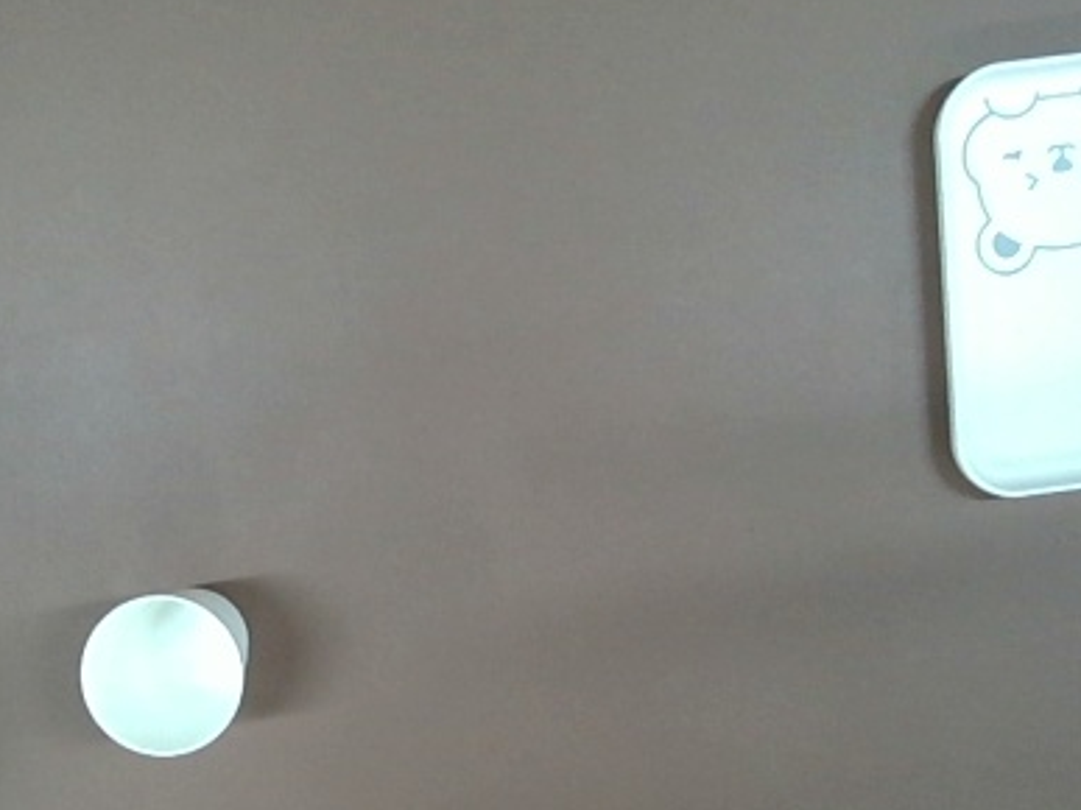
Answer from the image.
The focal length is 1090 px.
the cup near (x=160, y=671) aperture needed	8 centimetres
